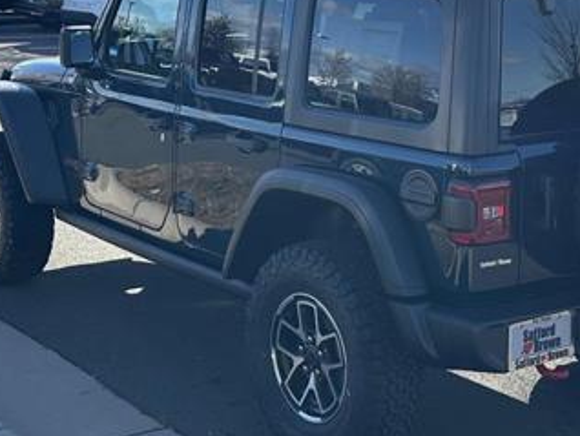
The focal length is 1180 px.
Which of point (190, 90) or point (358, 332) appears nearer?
point (358, 332)

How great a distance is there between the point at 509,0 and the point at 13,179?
135 inches

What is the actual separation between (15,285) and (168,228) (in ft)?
5.46

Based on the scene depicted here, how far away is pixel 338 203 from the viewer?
4.21 m

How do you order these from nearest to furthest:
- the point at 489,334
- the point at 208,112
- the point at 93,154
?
the point at 489,334 → the point at 208,112 → the point at 93,154

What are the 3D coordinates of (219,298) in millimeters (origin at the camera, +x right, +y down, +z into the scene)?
(-385, 439, 6562)

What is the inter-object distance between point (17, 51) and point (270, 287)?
59.8ft

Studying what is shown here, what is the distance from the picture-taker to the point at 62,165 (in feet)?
20.9

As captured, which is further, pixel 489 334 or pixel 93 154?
pixel 93 154

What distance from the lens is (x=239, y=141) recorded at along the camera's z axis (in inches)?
191

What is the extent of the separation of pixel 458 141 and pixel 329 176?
0.58 metres

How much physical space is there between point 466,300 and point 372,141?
67 centimetres

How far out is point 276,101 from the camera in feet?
15.4

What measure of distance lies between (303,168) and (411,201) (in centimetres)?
55

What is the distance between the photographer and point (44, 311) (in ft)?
21.0

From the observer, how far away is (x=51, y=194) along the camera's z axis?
631cm

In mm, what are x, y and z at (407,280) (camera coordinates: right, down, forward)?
(400, 211, 4014)

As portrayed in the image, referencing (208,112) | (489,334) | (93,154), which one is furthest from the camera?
(93,154)

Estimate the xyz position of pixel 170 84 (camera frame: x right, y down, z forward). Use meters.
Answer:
(-0.54, -0.61, 5.35)

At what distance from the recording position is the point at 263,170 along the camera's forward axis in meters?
4.72

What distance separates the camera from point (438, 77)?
13.2ft

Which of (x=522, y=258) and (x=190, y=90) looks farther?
(x=190, y=90)

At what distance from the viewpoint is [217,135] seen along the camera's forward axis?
4.99 metres
